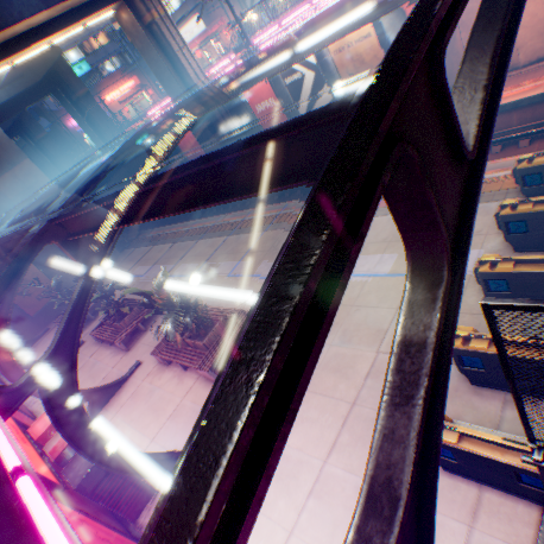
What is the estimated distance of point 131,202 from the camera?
17.1ft

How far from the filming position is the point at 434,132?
99.2 inches

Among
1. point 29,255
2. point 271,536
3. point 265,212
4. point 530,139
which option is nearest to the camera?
point 29,255

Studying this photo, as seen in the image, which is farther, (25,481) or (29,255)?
(29,255)

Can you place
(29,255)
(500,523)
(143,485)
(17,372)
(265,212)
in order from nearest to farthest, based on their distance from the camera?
(500,523)
(29,255)
(143,485)
(17,372)
(265,212)

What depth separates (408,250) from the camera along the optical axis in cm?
265

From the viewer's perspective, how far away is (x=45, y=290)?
26.7 meters

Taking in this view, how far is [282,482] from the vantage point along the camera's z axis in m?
8.32

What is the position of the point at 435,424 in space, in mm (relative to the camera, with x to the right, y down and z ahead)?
(1060, 996, 2425)

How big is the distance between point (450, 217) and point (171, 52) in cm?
2634

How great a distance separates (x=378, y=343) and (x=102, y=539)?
7.26m

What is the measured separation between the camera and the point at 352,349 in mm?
10209

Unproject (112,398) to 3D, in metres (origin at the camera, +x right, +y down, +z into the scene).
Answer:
(-6.36, 5.06, 14.94)

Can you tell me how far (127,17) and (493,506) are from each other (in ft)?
94.1

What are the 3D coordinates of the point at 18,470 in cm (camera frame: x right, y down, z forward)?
(-197, 155, 289)

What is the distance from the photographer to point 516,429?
671 centimetres

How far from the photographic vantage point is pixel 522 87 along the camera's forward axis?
53.5 ft

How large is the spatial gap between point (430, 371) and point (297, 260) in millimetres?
1271

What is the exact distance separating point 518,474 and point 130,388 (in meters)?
13.2

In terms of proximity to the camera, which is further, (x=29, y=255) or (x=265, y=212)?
(x=265, y=212)

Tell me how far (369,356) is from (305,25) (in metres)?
8.03

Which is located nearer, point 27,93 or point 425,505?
point 425,505

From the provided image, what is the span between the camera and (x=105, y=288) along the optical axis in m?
18.3
